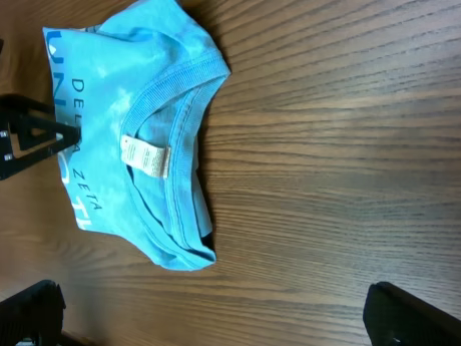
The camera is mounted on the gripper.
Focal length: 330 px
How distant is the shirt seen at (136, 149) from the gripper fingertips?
About 8.2 inches.
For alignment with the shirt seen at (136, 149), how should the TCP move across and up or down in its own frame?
2.7 inches left and 0.9 inches down.
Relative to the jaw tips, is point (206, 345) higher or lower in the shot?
Lower.
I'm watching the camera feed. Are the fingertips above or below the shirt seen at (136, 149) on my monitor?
Below.
